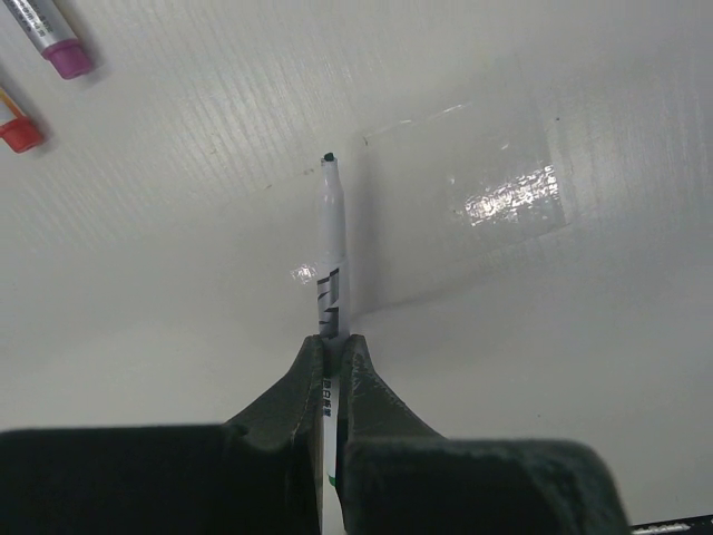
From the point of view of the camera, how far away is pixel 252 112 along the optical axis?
0.129 metres

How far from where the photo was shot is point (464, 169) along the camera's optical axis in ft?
0.432

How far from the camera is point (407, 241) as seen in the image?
0.145 metres

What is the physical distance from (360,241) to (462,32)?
6.8cm

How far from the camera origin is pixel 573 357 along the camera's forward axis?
16.2 centimetres

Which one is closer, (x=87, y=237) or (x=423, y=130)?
(x=423, y=130)

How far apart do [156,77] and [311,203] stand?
0.192 ft

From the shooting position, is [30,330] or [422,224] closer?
[422,224]

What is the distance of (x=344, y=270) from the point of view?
12.5 cm

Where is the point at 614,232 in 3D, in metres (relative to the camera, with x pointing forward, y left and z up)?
(0.137, -0.081, 0.012)

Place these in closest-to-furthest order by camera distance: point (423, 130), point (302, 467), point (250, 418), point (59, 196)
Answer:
1. point (302, 467)
2. point (250, 418)
3. point (423, 130)
4. point (59, 196)

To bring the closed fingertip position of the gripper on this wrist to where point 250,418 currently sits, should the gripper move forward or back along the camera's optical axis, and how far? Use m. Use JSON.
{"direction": "back", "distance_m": 0.067}

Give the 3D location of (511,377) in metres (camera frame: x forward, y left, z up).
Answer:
(0.169, -0.059, -0.041)

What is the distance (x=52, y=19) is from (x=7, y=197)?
6.7 cm

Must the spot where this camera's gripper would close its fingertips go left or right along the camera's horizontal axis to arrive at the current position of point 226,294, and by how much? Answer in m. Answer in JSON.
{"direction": "left", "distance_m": 0.042}

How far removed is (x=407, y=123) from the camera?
0.127m

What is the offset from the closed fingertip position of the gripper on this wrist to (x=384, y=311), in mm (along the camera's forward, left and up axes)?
(11, -17, 10)

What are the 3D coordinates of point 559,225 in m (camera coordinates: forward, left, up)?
(0.137, -0.063, 0.015)

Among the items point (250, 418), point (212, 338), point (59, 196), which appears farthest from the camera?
point (212, 338)

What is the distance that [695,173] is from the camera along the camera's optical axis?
127mm

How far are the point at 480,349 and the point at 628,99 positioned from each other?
9.4 cm

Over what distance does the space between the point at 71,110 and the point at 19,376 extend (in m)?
0.131

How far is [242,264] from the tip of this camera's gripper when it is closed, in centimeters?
4.4

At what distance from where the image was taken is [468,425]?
0.601ft

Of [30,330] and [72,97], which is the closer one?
[72,97]

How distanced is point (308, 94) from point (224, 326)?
9.3 centimetres

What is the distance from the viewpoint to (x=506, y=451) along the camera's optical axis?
3.4 centimetres
